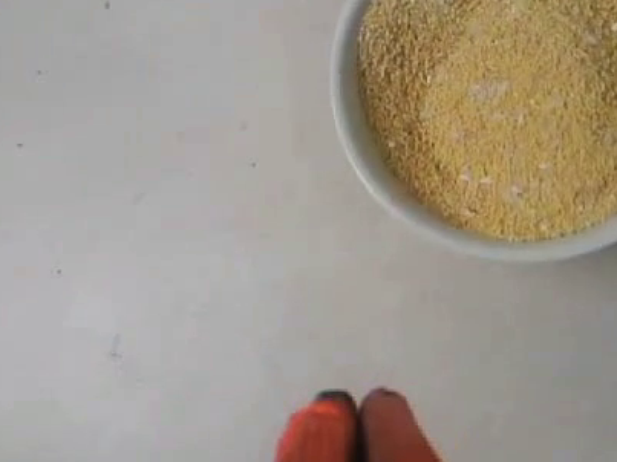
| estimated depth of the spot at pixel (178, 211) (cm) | 32.2 |
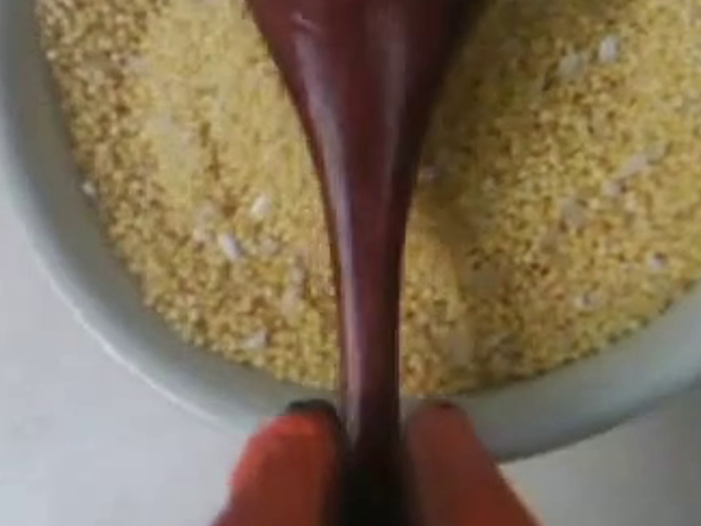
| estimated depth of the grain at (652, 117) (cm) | 14.1 |
